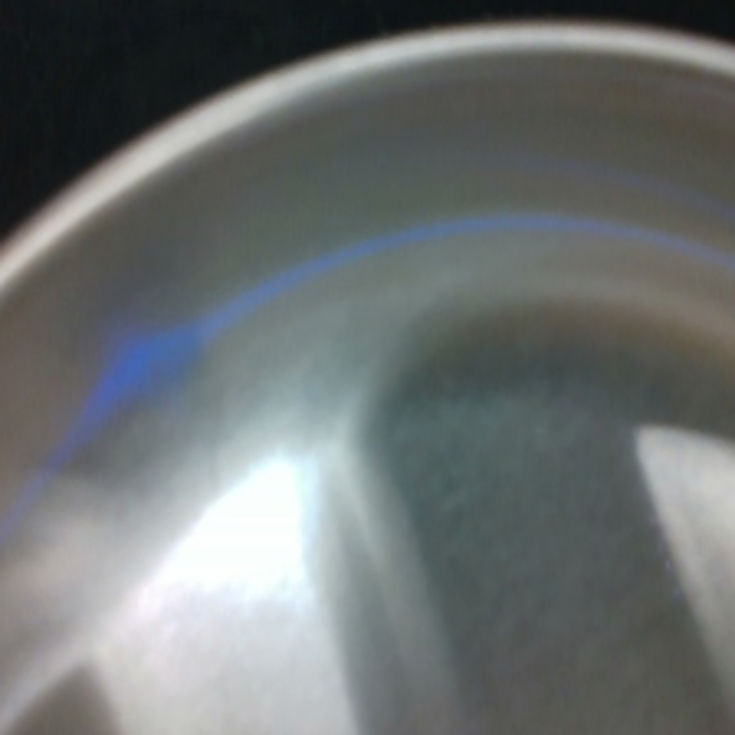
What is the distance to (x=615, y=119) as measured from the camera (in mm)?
79

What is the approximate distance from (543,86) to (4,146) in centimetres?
5.3

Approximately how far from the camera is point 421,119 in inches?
3.10

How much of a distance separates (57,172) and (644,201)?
59mm

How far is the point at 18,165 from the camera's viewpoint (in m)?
0.08

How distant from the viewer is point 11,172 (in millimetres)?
81

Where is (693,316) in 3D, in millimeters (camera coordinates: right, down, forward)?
(32, -4, 82)

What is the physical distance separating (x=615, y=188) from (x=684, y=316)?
11 millimetres

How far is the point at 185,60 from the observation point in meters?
0.08

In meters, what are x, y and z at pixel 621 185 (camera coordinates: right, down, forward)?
(0.024, -0.012, 0.081)

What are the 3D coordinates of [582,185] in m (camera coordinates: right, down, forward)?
(0.020, -0.012, 0.081)

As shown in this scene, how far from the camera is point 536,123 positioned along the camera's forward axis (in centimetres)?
7.9

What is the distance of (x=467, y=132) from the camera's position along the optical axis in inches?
3.12

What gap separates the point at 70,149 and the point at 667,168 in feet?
0.20

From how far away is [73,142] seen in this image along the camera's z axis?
0.08 meters

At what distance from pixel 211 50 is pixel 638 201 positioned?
0.145 feet

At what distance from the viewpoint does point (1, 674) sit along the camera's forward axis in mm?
88
